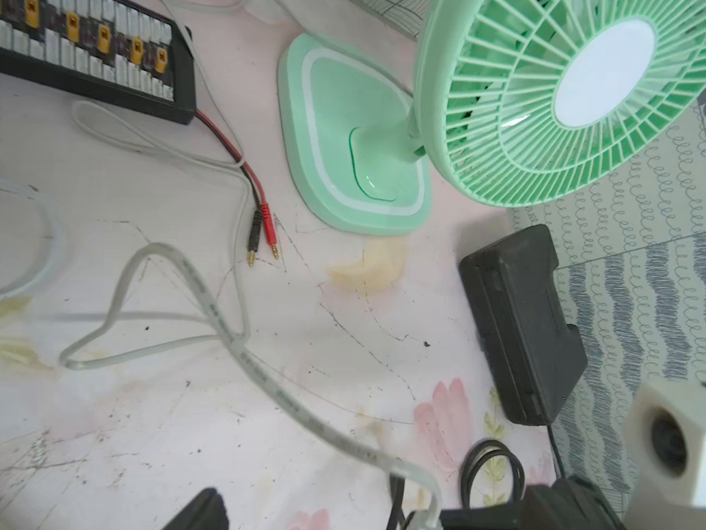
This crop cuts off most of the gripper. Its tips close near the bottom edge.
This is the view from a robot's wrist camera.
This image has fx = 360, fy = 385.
**Question:** Tell me the sideways distance I'd have to cover to line up with the black case located at (530,344).
**Answer:** Something like 20.3 cm right.

**Question:** Tell me the sideways distance I'd have to cover to line up with the green fan located at (555,74).
**Answer:** Something like 10.7 cm right.

**Question:** The green fan located at (555,74): still ahead of the fingertips after they advance 46 cm in the direction they face? (yes/no)
**Answer:** no

**Question:** How far forward until the jaws are level with the black case located at (530,344)?
**Answer:** I'd say 33.5 cm.

**Question:** Please tell me how far I should go up or down in the tool frame to center on the green fan located at (555,74).
**Answer:** Shift 10.3 cm up to line up.

